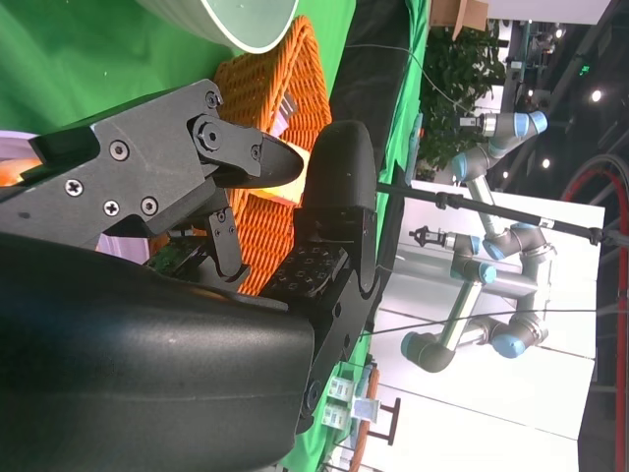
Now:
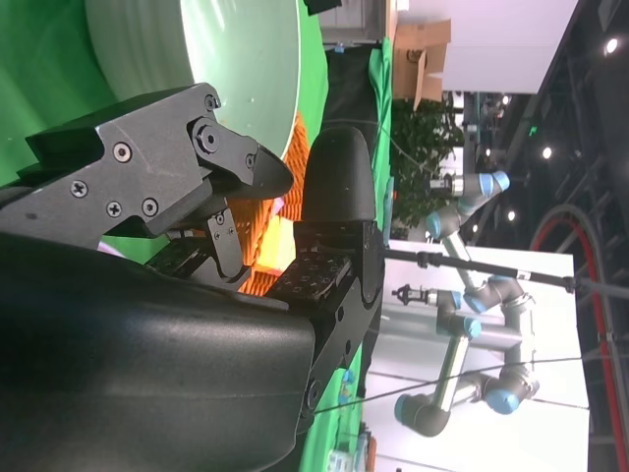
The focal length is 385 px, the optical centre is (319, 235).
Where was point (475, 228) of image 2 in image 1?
[505, 174]
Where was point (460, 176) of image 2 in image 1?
[493, 115]
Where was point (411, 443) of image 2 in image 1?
[413, 376]
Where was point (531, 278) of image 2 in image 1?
[554, 227]
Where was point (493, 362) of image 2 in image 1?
[505, 307]
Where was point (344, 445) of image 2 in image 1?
[348, 373]
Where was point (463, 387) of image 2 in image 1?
[471, 330]
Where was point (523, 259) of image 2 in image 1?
[550, 208]
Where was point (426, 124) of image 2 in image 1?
[465, 58]
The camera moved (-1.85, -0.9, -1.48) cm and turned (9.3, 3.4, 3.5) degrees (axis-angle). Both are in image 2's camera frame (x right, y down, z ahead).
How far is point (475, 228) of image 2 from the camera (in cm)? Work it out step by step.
Same point in image 1: (505, 174)
Lens distortion: small
Without the rotation = (505, 174) rotated by (-9.3, -3.4, -3.5) degrees = (473, 228)
Shift in x = 473 - 475 = -2 px, too small to triangulate
Depth by eye ≈ 570.2 cm
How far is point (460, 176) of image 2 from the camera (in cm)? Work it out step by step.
Same point in image 1: (493, 115)
Lens distortion: small
Without the rotation = (493, 115) rotated by (-9.3, -3.4, -3.5) degrees = (455, 174)
Shift in x = 455 - 460 = -5 px, too small to triangulate
Depth by eye ≈ 130.1 cm
